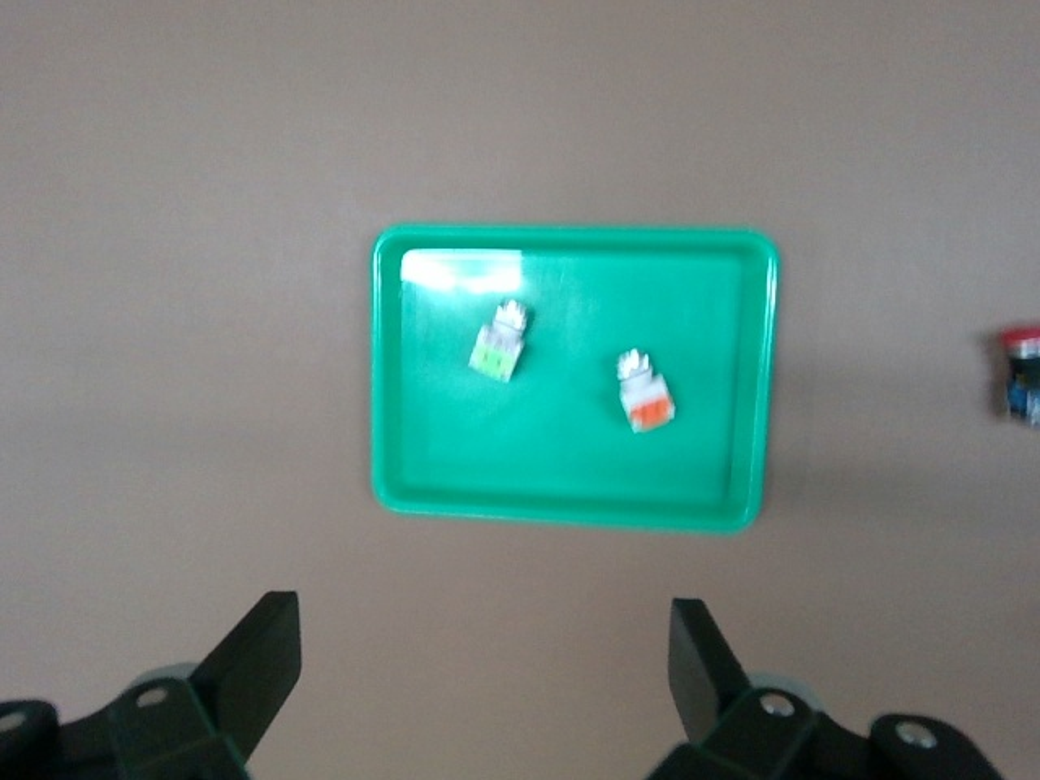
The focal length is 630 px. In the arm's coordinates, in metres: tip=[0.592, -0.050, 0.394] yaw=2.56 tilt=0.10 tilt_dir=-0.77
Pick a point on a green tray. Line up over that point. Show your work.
Green tray: pixel (540, 446)
Spot straight below the gripper: (556, 434)
Error right in the picture: about -0.016 m
Error up in the picture: about -0.010 m
Picture right, in the arm's axes = (cos(yaw), sin(yaw)) = (cos(2.56), sin(2.56)) = (-0.836, 0.549)
Picture up, in the arm's axes = (-sin(yaw), cos(yaw)) = (-0.549, -0.836)
Move = error right * picture right + error up * picture up = -0.016 * (-0.836, 0.549) + (-0.010) * (-0.549, -0.836) = (0.019, 0.000) m
Goal = tip + move = (0.592, -0.050) + (0.019, 0.000) = (0.611, -0.050) m
Length of the move = sqrt(0.019^2 + 0.000^2) = 0.019 m
Lined up already (within 0.02 m)? 0.019 < 0.02, so yes
